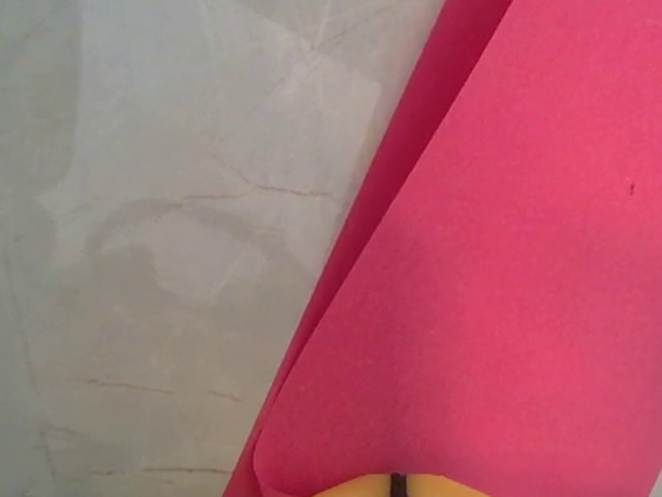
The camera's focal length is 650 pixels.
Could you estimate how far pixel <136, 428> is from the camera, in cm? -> ~7.1 cm
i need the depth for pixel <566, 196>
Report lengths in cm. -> ~9.6 cm
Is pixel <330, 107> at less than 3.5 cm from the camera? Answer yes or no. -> no
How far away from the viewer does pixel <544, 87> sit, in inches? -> ~3.5 in
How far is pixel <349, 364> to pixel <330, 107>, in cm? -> ~3.2 cm
